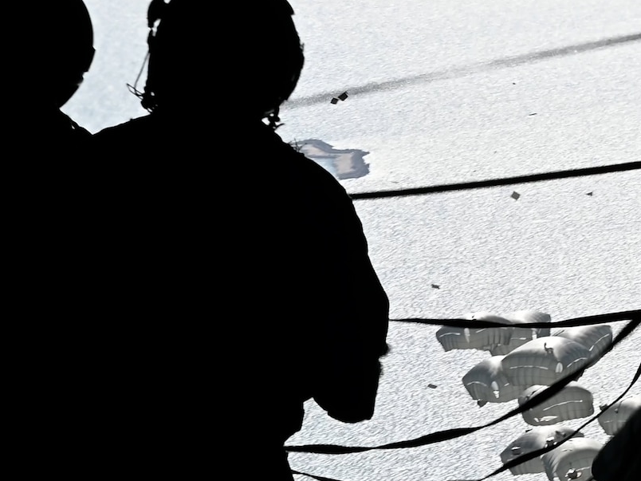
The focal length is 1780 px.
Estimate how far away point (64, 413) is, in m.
3.034
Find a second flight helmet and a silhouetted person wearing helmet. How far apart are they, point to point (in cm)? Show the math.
Second flight helmet: pixel (224, 48), depth ≈ 297.9 cm
Silhouetted person wearing helmet: pixel (9, 333), depth ≈ 304.7 cm
Offset in the image plane ≈ 60.9 cm
Depth offset = 304.7 − 297.9 = 6.8 cm
Distance = √(offset in the image plane² + depth offset²) = √(60.9² + 6.8²) = 61.3 cm
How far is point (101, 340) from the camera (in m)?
3.027
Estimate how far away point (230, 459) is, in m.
3.024
